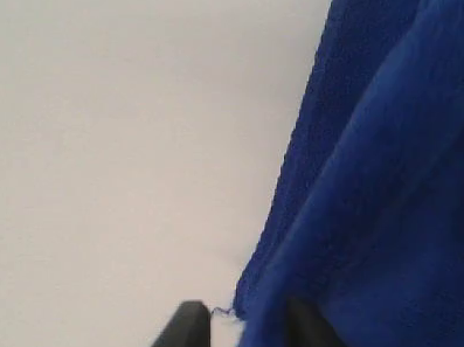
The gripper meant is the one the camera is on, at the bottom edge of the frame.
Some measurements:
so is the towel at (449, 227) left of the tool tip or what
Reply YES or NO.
NO.
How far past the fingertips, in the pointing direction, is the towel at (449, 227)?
6.6 centimeters.
